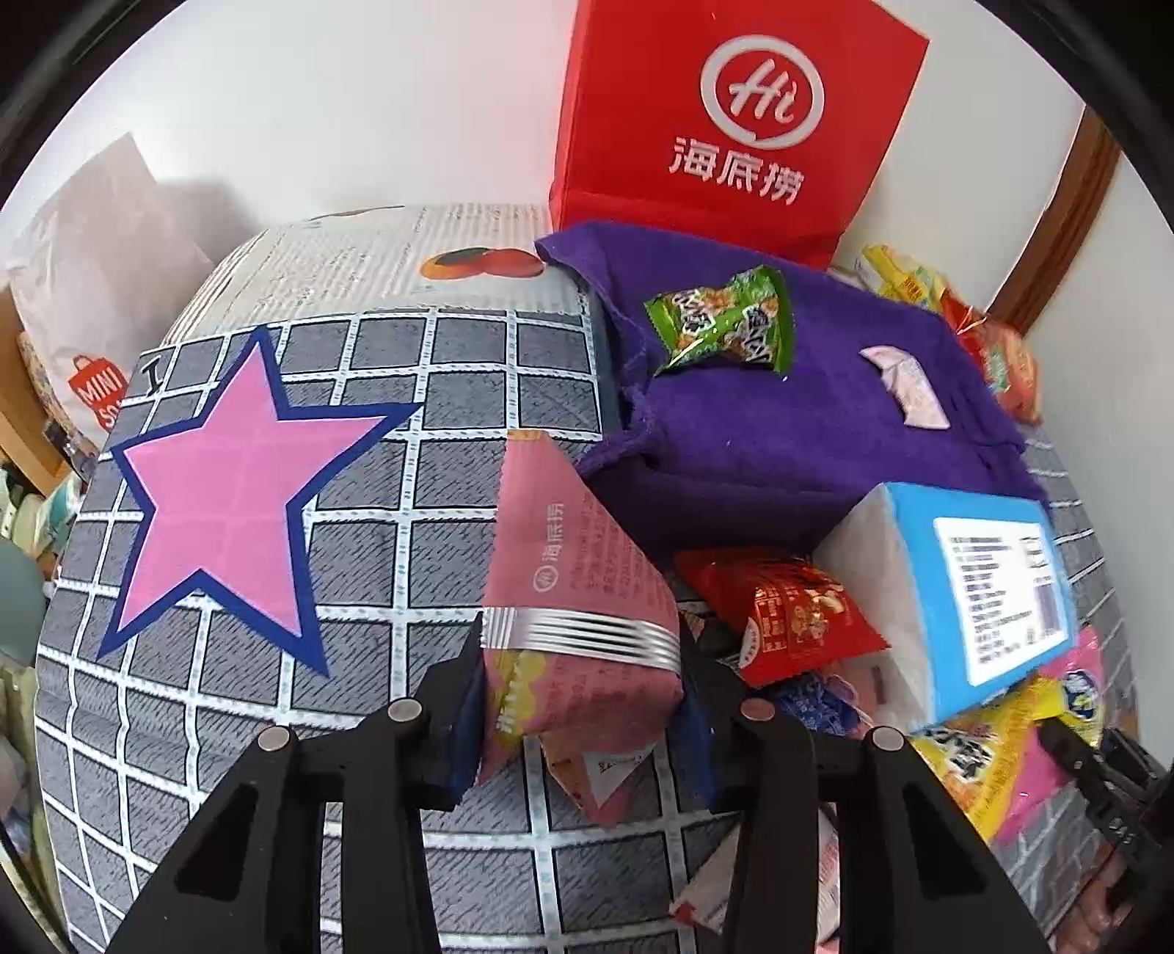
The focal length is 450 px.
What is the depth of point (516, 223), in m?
0.306
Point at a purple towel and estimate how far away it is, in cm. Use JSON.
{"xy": [723, 455], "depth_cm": 19.7}
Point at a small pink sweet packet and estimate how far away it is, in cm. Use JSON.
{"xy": [596, 713], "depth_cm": 8.7}
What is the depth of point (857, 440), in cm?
22.1
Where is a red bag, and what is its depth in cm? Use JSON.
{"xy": [662, 150], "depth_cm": 21.5}
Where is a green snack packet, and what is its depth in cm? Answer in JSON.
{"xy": [743, 319], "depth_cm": 19.5}
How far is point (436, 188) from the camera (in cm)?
30.6
